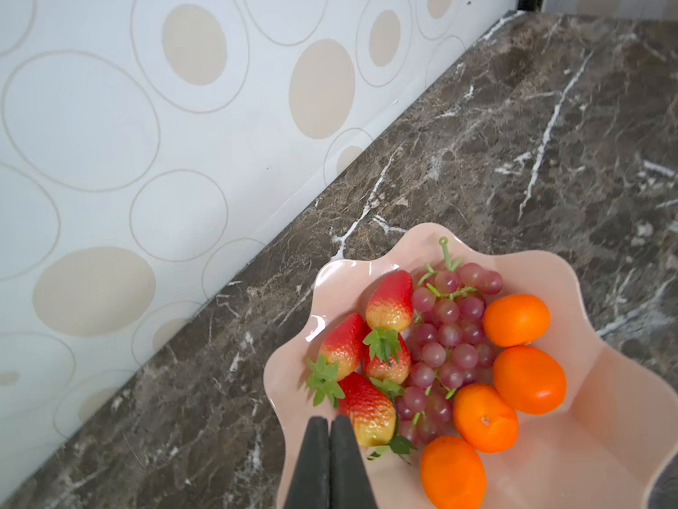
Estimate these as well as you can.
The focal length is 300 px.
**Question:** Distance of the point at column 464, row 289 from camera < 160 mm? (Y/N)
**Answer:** N

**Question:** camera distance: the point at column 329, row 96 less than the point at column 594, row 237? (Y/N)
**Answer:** N

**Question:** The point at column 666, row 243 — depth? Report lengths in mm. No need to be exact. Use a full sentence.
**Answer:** The distance from the camera to the point at column 666, row 243 comes out to 274 mm.

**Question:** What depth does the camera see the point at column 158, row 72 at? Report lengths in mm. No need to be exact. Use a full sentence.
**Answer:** The point at column 158, row 72 sits 261 mm from the camera.

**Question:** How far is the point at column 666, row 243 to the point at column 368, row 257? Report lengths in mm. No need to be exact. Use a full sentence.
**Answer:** The point at column 666, row 243 and the point at column 368, row 257 sit about 264 mm from each other.

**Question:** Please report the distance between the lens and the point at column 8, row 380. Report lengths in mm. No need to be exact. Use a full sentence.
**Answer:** From where the picture was taken, the point at column 8, row 380 is about 290 mm away.

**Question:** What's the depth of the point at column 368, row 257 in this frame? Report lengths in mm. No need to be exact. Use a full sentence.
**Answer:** In this image, the depth of the point at column 368, row 257 is roughly 352 mm.

